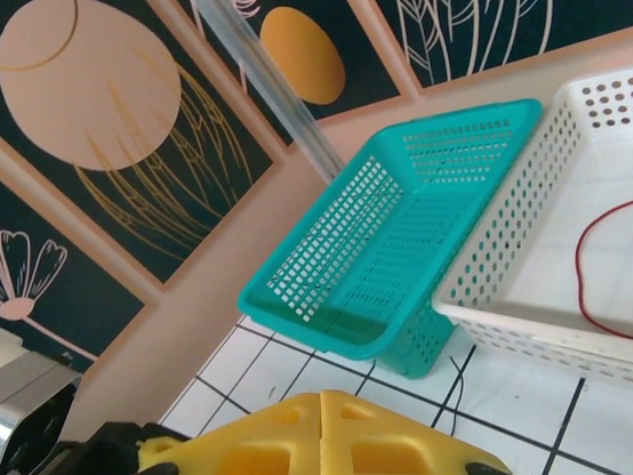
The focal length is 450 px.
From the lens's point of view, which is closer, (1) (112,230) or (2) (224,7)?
(1) (112,230)

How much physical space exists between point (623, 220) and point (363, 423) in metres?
0.47

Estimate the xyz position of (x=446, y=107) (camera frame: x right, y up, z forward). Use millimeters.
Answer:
(194, 193, 679)

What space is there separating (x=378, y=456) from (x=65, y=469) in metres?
0.20

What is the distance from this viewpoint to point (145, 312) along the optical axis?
2.360ft

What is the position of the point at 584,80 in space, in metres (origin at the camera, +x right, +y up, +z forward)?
(0.297, 0.174, 0.503)

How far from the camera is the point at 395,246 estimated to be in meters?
0.62

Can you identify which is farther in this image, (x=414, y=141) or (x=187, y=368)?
(x=187, y=368)

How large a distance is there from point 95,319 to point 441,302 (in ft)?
1.74

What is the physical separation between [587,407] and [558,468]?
5.3cm

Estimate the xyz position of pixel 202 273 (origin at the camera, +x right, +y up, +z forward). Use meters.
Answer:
(-0.197, -0.063, 0.779)

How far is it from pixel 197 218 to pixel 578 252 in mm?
572

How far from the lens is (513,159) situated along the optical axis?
1.503 ft

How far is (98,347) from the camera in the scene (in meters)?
0.68

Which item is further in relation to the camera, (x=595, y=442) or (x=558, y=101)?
(x=558, y=101)

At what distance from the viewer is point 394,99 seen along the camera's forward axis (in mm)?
726

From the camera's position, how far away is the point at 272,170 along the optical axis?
866 millimetres

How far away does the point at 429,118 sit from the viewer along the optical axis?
23.88 inches

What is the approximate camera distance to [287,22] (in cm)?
73.1

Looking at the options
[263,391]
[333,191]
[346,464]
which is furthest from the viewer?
[333,191]

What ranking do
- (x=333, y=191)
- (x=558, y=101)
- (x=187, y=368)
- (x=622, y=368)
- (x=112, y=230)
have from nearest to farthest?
(x=622, y=368) → (x=558, y=101) → (x=333, y=191) → (x=112, y=230) → (x=187, y=368)

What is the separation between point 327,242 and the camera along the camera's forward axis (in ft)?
2.04

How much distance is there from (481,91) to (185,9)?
49.8cm
